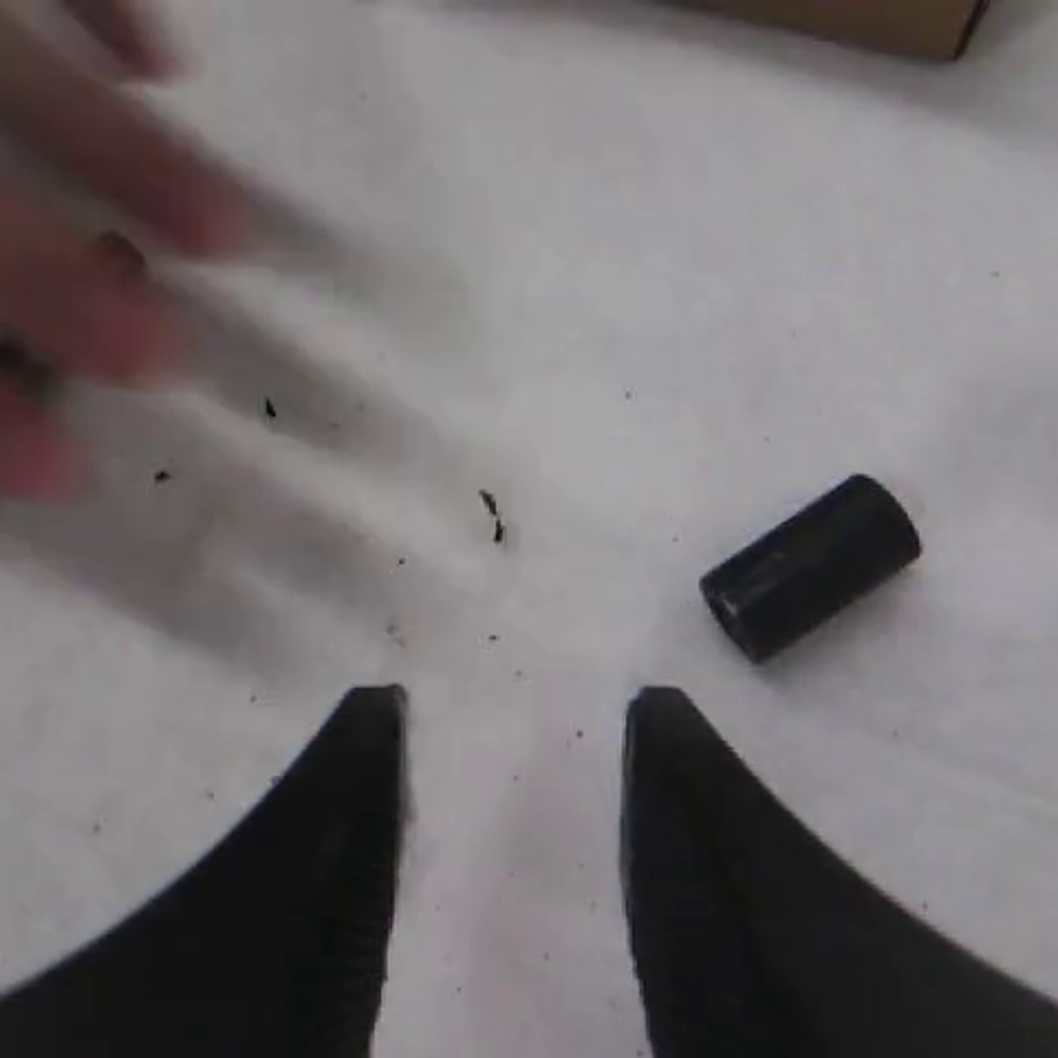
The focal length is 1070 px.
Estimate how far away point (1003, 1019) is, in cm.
6.3
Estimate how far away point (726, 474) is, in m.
0.19
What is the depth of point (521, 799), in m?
0.18
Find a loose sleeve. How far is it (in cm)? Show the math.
Pixel: (810, 565)
Edges: (723, 627), (902, 505)
Apparent size = √((902 − 723)² + (627 − 505)²) = 217 px
Physical size ≈ 3.5 cm
Depth = focal length × physical size / apparent size = 1070 × 3.5 / 217 = 17.3 cm
